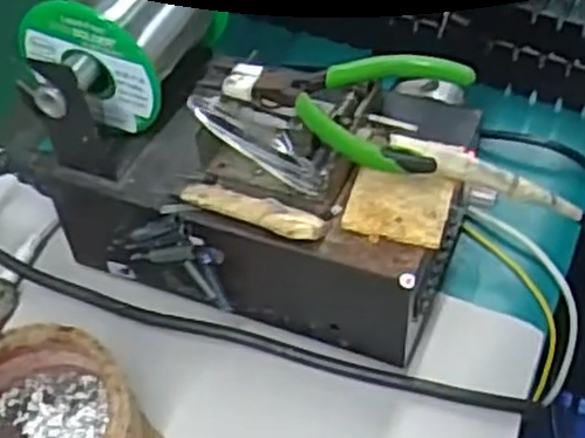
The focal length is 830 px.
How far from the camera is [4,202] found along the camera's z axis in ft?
1.496

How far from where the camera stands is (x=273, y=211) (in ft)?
1.133

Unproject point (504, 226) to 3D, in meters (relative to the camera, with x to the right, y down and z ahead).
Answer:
(0.110, 0.004, 0.430)

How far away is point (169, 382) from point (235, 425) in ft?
0.129

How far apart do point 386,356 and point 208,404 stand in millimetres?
85

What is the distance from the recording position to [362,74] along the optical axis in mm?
366

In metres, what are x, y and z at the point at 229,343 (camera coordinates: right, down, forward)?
(-0.030, 0.060, 0.399)

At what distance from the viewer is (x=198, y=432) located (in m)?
0.376

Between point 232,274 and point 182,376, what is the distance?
2.17 inches

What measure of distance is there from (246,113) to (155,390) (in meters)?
0.137

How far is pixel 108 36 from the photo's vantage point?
13.62 inches

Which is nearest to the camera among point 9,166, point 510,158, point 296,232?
point 296,232

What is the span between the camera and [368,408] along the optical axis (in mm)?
372

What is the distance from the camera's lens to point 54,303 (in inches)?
16.62

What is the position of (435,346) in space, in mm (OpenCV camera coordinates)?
(67, 60, 390)

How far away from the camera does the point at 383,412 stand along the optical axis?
0.372m

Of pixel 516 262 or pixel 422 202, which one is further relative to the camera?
pixel 516 262

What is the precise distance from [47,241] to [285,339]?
13.8cm

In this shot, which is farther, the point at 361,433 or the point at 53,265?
the point at 53,265

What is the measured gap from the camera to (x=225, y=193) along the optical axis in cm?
35.7

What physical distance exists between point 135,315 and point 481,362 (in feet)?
0.557

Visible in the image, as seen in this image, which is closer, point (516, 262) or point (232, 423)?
point (232, 423)

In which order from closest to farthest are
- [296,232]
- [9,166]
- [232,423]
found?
[296,232] → [232,423] → [9,166]
